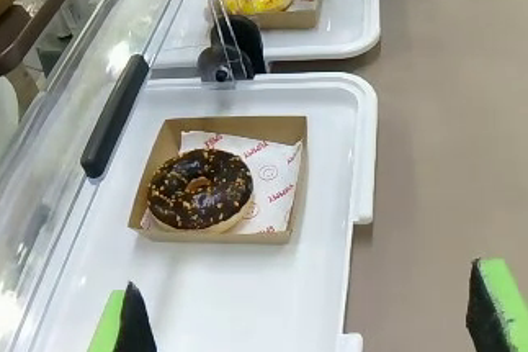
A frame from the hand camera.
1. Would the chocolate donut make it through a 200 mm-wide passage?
yes
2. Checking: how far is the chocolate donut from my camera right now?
About 506 mm from the camera.
